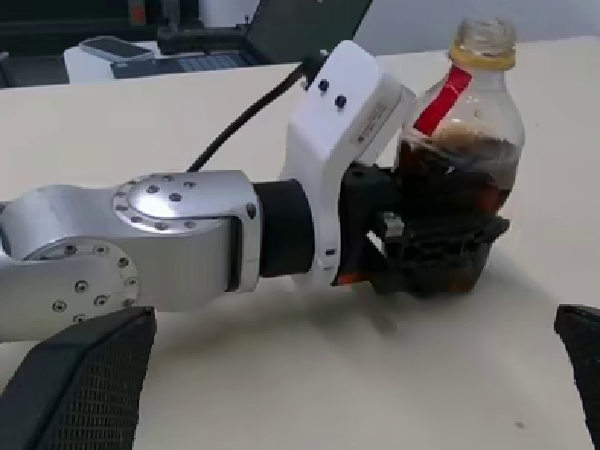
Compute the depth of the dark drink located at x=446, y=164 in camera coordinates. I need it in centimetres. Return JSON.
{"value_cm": 30.8}
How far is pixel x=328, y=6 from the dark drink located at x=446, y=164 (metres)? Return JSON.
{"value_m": 0.692}
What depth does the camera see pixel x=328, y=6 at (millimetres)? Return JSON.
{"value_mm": 933}
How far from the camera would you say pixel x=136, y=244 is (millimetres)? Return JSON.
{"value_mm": 245}
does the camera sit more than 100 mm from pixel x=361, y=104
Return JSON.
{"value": true}
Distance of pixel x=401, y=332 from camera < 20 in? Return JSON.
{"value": true}
